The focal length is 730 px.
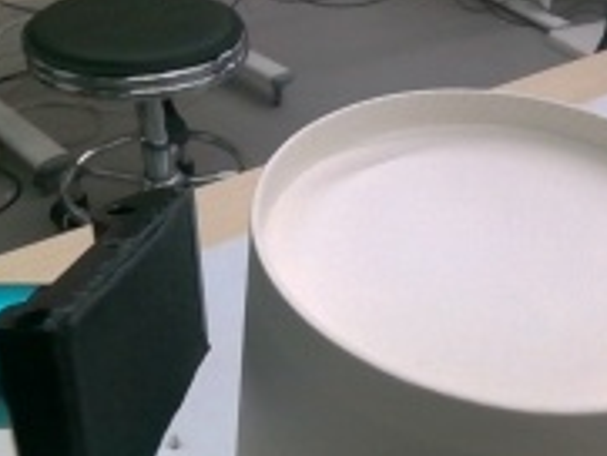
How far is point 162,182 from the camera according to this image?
123.0cm

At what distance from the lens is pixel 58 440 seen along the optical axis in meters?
0.072

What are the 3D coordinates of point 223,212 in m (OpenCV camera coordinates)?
(-0.041, -0.008, 0.393)

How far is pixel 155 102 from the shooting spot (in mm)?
1102

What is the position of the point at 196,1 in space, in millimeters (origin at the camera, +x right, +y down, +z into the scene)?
(-166, -360, 1184)

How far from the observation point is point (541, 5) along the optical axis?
2191mm

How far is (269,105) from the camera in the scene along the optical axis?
5.848 ft

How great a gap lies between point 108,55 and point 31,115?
0.821 meters

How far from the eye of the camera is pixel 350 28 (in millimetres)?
2160

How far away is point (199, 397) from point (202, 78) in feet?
2.663

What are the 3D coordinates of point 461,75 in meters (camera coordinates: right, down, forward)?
(0.428, -0.412, 1.927)

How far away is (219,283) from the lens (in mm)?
339

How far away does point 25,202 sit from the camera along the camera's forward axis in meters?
1.514

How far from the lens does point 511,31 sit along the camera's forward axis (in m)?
2.171
